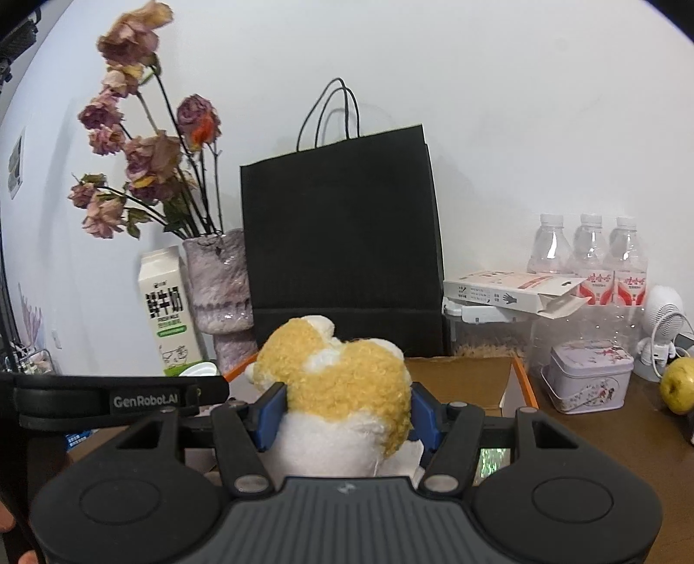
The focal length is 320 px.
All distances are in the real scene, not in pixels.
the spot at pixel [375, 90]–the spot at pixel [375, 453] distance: 466 mm
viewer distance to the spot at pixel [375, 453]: 113 mm
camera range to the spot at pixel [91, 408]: 84 mm
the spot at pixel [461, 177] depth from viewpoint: 391 mm
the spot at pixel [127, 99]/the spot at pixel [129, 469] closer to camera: The spot at pixel [129, 469]
